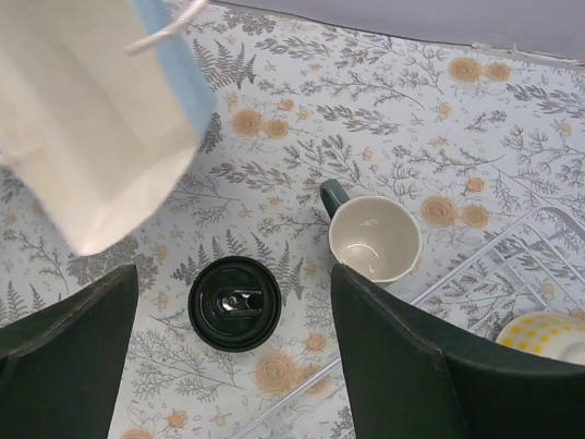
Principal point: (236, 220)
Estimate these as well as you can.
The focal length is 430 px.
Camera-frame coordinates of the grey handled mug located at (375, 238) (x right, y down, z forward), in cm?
(13.5, 1.7, 41.6)
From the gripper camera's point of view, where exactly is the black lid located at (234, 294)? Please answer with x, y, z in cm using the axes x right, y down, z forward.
(-0.2, 6.8, 39.4)
